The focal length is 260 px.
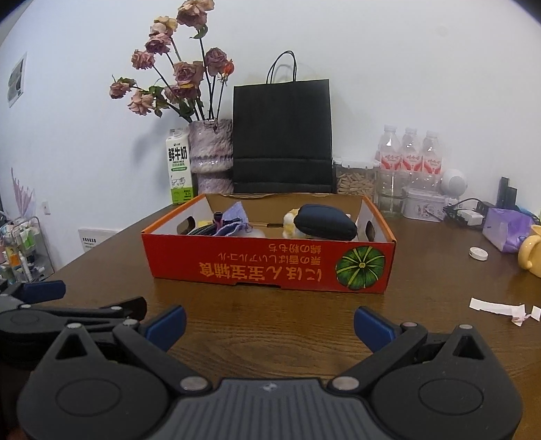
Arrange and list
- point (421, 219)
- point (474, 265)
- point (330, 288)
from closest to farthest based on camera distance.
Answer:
point (330, 288)
point (474, 265)
point (421, 219)

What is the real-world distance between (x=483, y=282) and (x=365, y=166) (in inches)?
15.22

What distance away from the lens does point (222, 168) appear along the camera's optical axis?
2.285 feet

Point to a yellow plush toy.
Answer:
[291,221]

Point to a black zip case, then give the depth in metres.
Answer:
[325,220], 0.286 metres

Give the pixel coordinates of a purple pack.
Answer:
[506, 230]

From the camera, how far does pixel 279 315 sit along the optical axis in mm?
270

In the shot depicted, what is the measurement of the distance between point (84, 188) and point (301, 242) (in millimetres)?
1212

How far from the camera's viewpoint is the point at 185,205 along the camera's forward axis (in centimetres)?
45.6

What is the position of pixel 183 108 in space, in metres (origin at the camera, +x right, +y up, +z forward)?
(-0.242, 0.320, 0.653)

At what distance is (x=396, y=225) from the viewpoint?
0.535m

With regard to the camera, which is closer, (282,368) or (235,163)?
(282,368)

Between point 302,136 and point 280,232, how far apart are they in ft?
0.859

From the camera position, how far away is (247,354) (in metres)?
0.216

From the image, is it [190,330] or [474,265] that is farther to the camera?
[474,265]

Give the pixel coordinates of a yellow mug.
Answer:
(534, 254)

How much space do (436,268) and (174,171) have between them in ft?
2.374

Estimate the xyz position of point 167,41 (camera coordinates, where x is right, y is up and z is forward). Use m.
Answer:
(-0.244, 0.438, 0.478)

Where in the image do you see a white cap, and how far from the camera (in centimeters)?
[478, 253], 36.4 centimeters

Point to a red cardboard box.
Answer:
[270, 263]

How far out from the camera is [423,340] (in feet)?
0.234

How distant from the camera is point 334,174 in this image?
0.626 meters

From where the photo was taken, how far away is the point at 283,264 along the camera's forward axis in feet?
0.994
